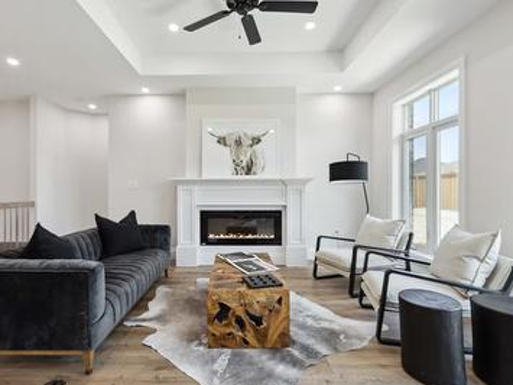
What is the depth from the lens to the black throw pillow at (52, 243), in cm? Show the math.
Opposite edges: (21, 251), (76, 251)
Real size across the view ~ 38.7 cm
Size in the image = 76 - 21 = 55 px
Focal length ~ 290 px
Distance from the camera = focal length * real size / size in the image = 290 * 38.7 / 55 = 204.1 cm
